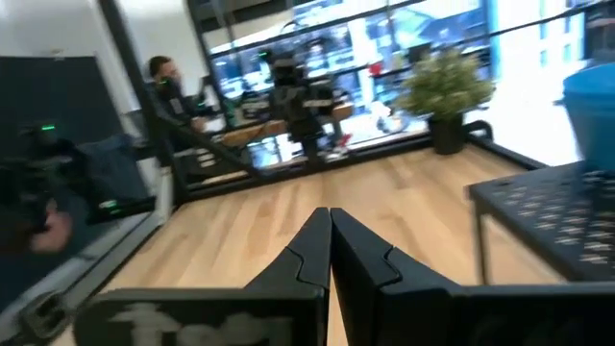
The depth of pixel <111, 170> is 33.7 in.
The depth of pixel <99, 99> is 121.5 in.
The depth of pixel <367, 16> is 165.1 in.
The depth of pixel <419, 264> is 2.6 in.
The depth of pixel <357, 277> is 2.9 in.
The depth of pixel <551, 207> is 7.5 in.
